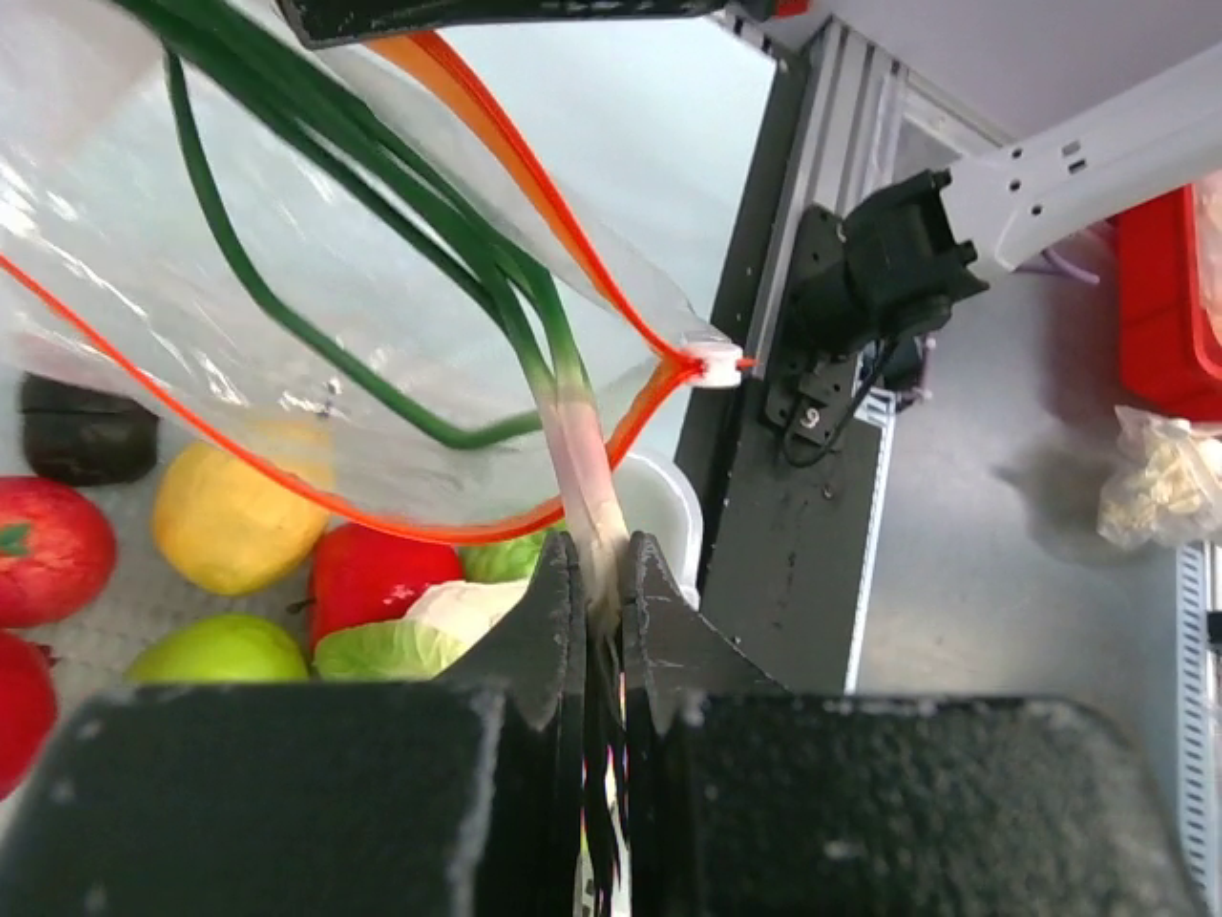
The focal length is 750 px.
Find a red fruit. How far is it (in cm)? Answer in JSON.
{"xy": [58, 539], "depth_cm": 29.7}
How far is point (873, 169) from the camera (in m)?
0.642
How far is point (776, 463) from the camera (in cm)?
51.7
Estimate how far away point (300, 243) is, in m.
0.421
